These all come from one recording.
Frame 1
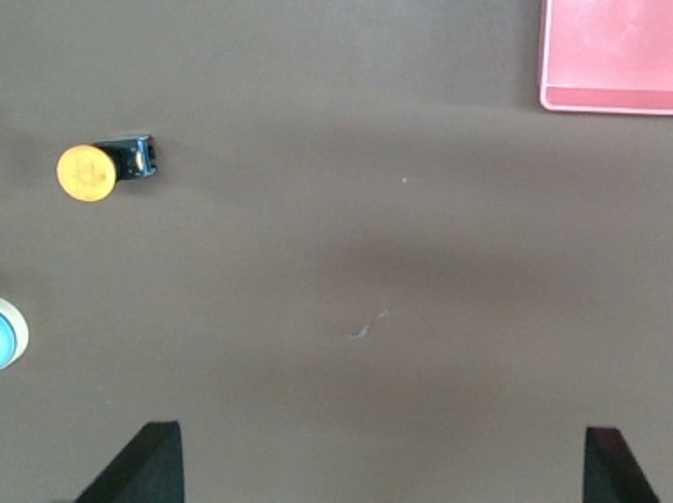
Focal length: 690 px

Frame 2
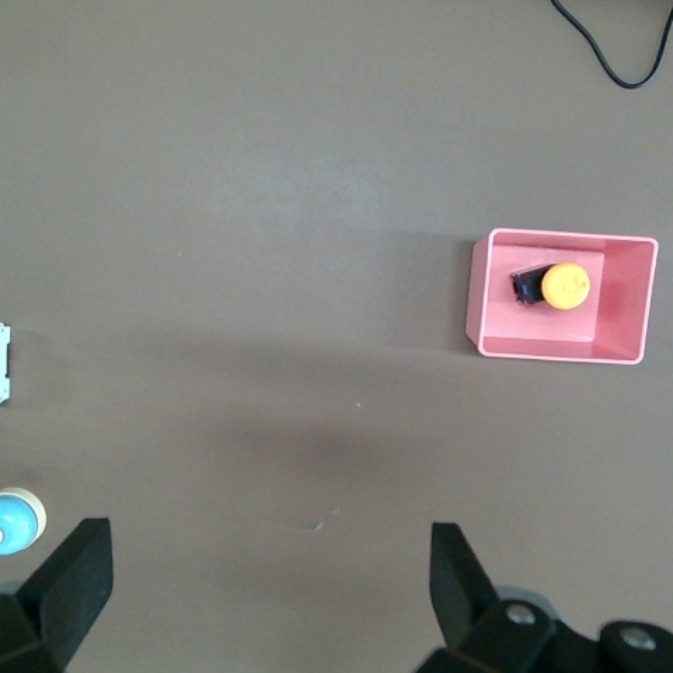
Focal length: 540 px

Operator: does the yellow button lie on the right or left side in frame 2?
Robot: right
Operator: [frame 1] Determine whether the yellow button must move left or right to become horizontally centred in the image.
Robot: right
